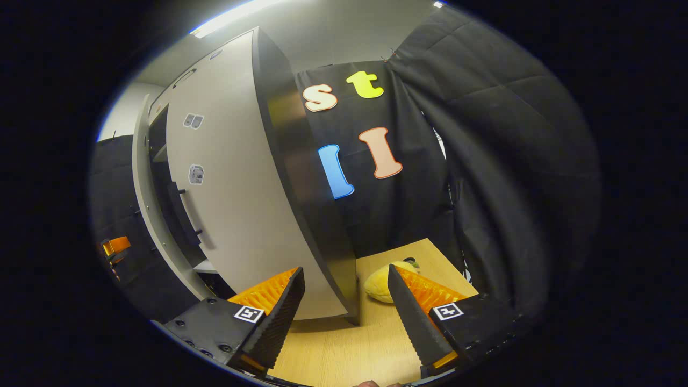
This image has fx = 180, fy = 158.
[INFO] closest between the spot at pixel (465, 134) and the spot at pixel (207, 234): The spot at pixel (207, 234)
[INFO] the spot at pixel (449, 194) camera distance: 852 millimetres
[INFO] camera depth of the spot at pixel (333, 271): 333 millimetres
